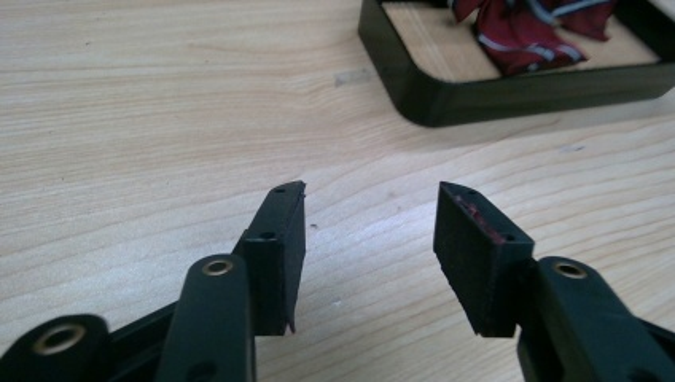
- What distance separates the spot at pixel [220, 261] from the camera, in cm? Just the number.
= 6.8
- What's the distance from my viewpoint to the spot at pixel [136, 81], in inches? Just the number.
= 6.5
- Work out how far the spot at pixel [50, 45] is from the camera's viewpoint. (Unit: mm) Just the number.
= 169
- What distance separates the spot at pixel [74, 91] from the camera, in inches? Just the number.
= 6.2
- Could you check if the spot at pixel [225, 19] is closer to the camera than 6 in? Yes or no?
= no
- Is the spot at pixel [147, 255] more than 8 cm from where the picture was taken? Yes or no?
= yes
